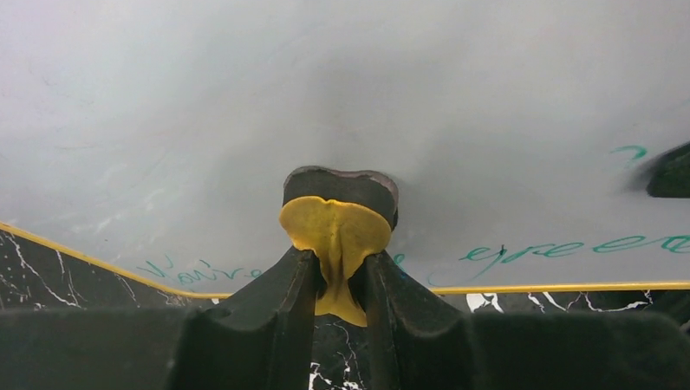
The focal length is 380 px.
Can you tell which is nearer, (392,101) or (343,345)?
(392,101)

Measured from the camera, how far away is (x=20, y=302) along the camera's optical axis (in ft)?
1.021

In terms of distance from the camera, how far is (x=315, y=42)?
0.088 m

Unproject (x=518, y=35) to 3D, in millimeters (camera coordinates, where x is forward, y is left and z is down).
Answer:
(75, -35, -32)

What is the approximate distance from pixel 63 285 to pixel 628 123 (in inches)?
15.13

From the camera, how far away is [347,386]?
0.933 ft

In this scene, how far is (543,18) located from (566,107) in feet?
0.086

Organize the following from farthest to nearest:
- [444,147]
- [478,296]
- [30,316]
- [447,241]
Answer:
[478,296], [447,241], [444,147], [30,316]

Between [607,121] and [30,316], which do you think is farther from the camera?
[607,121]

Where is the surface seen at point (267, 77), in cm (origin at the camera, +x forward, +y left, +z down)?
(9.9, 2.0, -3.1)

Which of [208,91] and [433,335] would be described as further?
[208,91]

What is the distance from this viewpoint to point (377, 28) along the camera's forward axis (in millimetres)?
78

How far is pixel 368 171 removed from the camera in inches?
4.59

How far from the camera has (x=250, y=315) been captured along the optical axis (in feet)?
0.239

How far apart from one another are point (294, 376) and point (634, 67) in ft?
0.331

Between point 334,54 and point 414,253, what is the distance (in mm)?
95

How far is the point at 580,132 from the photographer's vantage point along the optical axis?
9.4cm

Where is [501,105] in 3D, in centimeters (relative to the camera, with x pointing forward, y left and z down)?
(9.0, -3.8, -2.2)

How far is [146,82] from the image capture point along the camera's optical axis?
10.5 centimetres

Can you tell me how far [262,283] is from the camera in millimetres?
95

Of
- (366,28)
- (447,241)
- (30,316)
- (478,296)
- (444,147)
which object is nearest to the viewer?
(30,316)

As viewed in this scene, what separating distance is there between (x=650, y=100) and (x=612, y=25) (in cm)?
2.5

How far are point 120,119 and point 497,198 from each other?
0.123m
